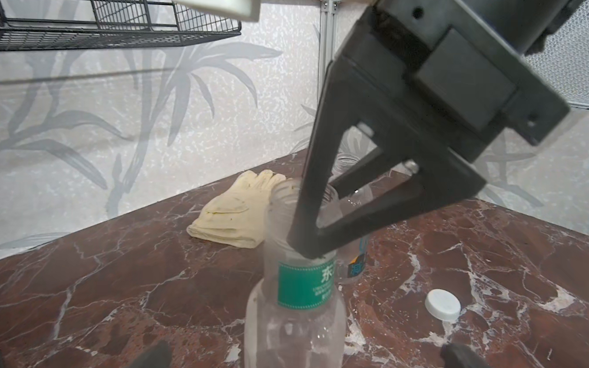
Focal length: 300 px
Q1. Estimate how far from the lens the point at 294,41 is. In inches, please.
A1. The point at 294,41 is at a depth of 31 inches.

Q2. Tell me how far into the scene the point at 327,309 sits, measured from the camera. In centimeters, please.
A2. The point at 327,309 sits 16 centimeters from the camera.

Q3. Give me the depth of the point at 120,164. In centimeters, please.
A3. The camera is separated from the point at 120,164 by 57 centimeters.

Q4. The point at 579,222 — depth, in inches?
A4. Relative to the camera, the point at 579,222 sits at a depth of 22 inches.

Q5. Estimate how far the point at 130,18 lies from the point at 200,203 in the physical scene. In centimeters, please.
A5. The vector from the point at 200,203 to the point at 130,18 has a length of 31 centimeters.

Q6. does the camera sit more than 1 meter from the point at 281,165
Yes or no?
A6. No

